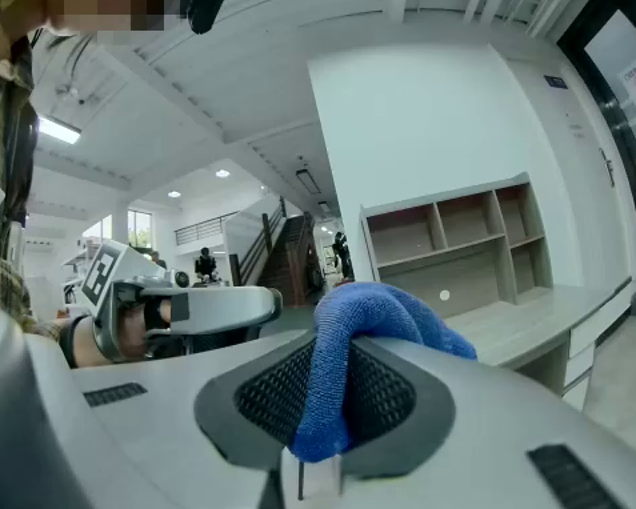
Input: Judging by depth only, is the spot at pixel <272, 369> nearer to the viewer than the spot at pixel <218, 143>? (Y/N)
Output: Y
Input: Tell me how far into the scene the spot at pixel <322, 63> sits, measured from the camera. Answer in a sentence.
Output: From the lens, the spot at pixel <322, 63> is about 0.94 metres away.
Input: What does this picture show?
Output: A wide-angle view from a gripper holding a blue cloth in a bright white indoor space, with a desk and shelf unit on the right and a staircase in the background.
Input: What's the front-to-back distance from the spot at pixel <455, 223> to the spot at pixel <191, 111>, relative to the camera? Answer in a sentence.
Output: Compared with the spot at pixel <455, 223>, the spot at pixel <191, 111> is farther from the lens by 0.65 metres.
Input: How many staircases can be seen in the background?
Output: One
Input: how about the cloth at <364, 320>, is it farther than 0.2 metres from the camera
(Y/N)
Output: N
